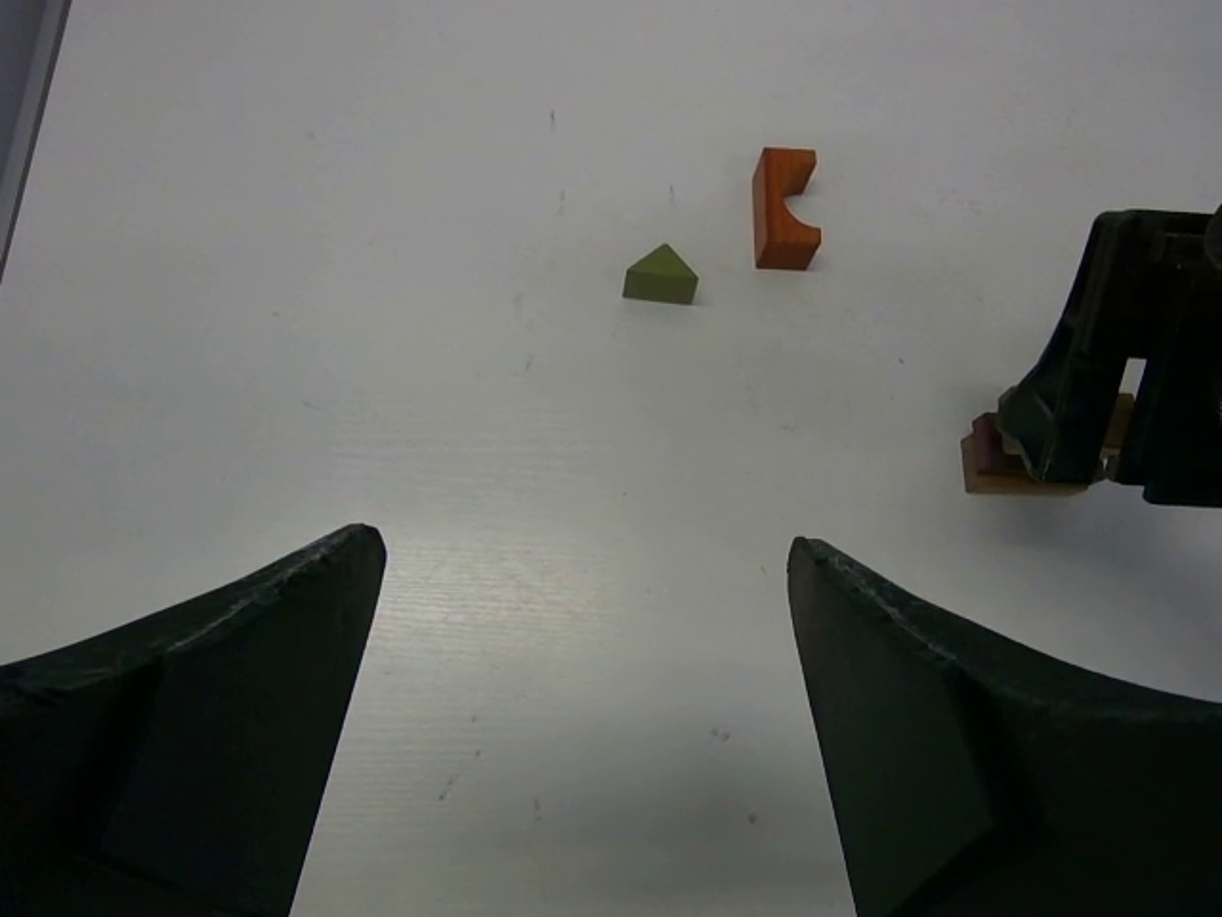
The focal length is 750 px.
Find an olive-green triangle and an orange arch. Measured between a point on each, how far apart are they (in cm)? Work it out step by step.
Olive-green triangle: at (661, 277), depth ≈ 39.3 cm
Orange arch: at (785, 211), depth ≈ 40.3 cm
Offset in the image plane ≈ 7.8 cm
Depth offset = 40.3 - 39.3 = 1.0 cm
Total distance = sqrt(offset in the image plane^2 + depth offset^2) = sqrt(7.8^2 + 1.0^2) = 7.9 cm
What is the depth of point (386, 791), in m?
0.348
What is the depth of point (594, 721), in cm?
36.0
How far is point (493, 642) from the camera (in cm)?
36.7
